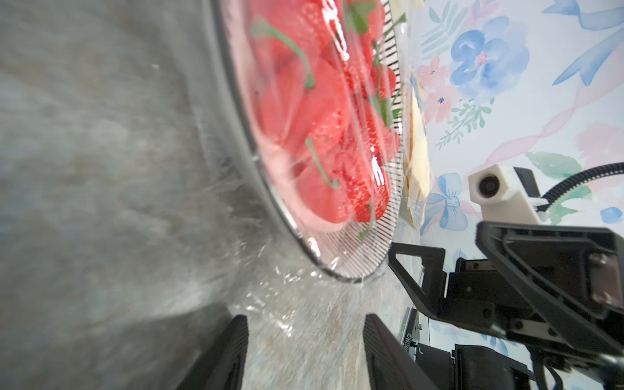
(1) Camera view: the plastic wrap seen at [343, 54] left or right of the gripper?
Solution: Right!
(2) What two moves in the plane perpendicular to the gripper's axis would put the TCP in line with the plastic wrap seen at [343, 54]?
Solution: 0.015 meters to the right, 0.097 meters up
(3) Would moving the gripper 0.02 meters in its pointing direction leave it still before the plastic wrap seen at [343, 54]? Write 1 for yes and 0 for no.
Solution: 1
